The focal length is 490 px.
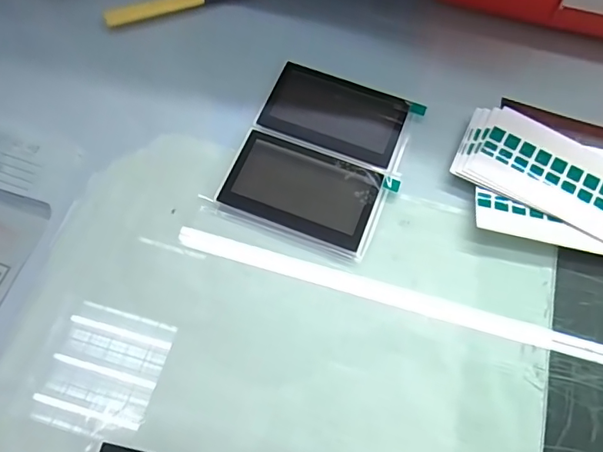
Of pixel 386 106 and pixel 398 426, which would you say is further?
pixel 386 106

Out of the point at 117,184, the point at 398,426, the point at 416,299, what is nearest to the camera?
the point at 398,426

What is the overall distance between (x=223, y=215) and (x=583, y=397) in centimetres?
21.2

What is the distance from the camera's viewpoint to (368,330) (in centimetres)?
25.4

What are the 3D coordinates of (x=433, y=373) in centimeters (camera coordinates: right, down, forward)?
(6.7, 7.6, 24.9)

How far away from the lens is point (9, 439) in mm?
233

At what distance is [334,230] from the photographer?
27.7 cm

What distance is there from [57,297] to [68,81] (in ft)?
0.488

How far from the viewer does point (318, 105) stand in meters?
0.314

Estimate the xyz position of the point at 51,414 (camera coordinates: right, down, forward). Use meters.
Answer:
(-0.123, 0.093, 0.240)

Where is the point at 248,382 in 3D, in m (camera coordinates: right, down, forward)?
(-0.026, 0.077, 0.240)

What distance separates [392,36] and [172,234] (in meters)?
0.212

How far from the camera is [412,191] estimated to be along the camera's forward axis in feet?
0.960

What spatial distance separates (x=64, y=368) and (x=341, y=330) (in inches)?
5.59

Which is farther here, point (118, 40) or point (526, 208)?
point (118, 40)

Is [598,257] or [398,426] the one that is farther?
[598,257]

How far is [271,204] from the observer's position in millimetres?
286

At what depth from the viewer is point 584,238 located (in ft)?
0.905

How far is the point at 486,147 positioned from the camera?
299mm

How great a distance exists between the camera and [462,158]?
29.5 centimetres

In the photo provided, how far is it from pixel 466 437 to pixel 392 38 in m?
0.265

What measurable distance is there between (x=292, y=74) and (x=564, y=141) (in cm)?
17.7

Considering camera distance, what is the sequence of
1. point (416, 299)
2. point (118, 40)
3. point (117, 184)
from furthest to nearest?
point (118, 40)
point (117, 184)
point (416, 299)
